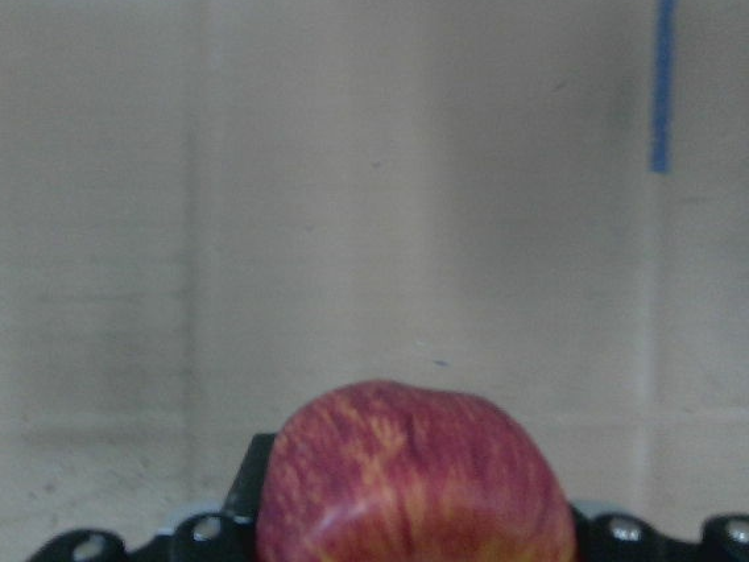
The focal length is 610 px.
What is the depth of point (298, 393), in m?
0.327
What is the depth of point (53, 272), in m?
0.321
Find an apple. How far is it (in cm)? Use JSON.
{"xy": [387, 470], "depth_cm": 10.5}
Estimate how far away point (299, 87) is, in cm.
32.1
